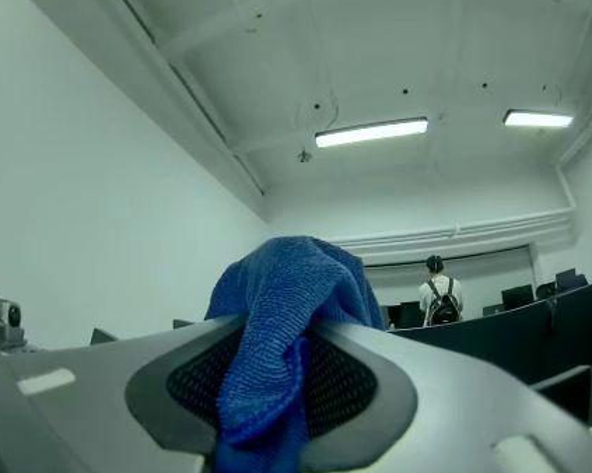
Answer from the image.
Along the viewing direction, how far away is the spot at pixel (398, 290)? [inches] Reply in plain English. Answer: The depth of the spot at pixel (398, 290) is 118.7 in.
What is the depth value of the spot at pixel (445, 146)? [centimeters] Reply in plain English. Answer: In this image, the depth of the spot at pixel (445, 146) is roughly 255.9 cm.
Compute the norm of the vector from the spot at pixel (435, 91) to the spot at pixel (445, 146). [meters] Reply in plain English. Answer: From the spot at pixel (435, 91) to the spot at pixel (445, 146) it is 0.930 m.
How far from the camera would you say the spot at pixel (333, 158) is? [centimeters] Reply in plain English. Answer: From the lens, the spot at pixel (333, 158) is about 303.9 cm away.
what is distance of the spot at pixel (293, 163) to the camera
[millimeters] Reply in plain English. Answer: The z-distance from the camera to the spot at pixel (293, 163) is 3193 mm.
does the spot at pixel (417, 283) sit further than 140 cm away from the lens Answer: yep
